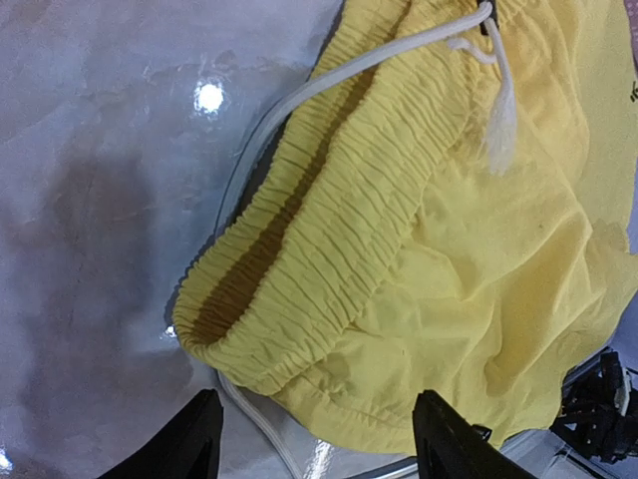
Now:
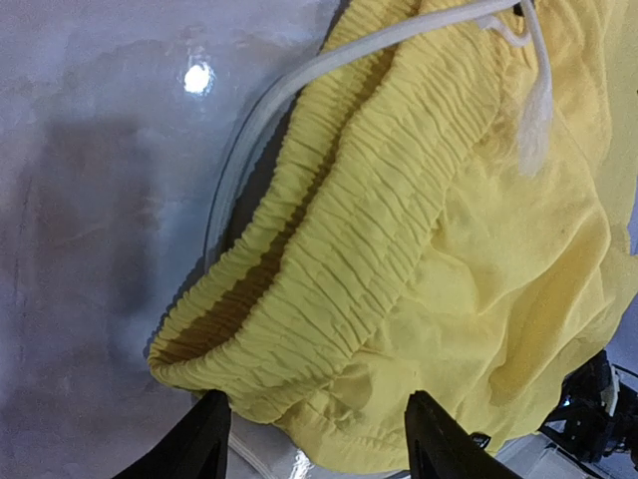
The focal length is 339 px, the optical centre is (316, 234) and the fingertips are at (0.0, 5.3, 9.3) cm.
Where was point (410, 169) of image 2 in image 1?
[390, 170]
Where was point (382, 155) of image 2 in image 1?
[365, 157]
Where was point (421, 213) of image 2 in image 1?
[400, 208]
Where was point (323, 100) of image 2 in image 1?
[313, 112]
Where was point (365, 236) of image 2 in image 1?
[351, 225]
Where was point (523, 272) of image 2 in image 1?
[502, 264]
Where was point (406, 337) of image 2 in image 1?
[390, 316]
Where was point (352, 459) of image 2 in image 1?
[348, 434]
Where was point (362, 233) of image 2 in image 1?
[348, 222]
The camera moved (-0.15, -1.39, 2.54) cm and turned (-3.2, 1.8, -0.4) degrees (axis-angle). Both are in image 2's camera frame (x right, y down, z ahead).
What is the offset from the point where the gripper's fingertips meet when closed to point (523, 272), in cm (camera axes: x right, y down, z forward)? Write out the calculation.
Same point in image 1: (502, 264)
Lens distortion: large, but it has little effect on this depth
Corrected for the turn = (502, 264) rotated by (3.2, -1.8, 0.4) degrees = (488, 246)
Disparity in x = 488 − 523 = -35 px
Pixels from centre = 488 − 316 = 172 px
Depth = (focal length × move right − pixels from centre × move ahead) ÷ disparity = (339 × (-0.15) − 172 × 2.54) ÷ (-35) = (-50.85 − 436.88) ÷ (-35) = -487.73 ÷ (-35) = 13.9 cm
Right of the camera ≈ 9.8 cm
Down from the camera ≈ 1.8 cm
From the fingertips = (right, down, depth) − fingertips = (9.8, 1.8, 13.9) − (0.0, 5.3, 9.3) = (9.8, -3.5, 4.6) cm
Between the fingers? no
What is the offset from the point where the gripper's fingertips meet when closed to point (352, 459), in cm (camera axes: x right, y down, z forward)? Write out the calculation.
Same point in image 1: (348, 434)
Lens distortion: too large to triangulate
Depth by eye ≈ 13.4 cm
Right of the camera ≈ 1.7 cm
Down from the camera ≈ 10.5 cm
From the fingertips = (right, down, depth) − fingertips = (1.7, 10.5, 13.4) − (0.0, 5.3, 9.3) = (1.7, 5.2, 4.1) cm
Between the fingers? no
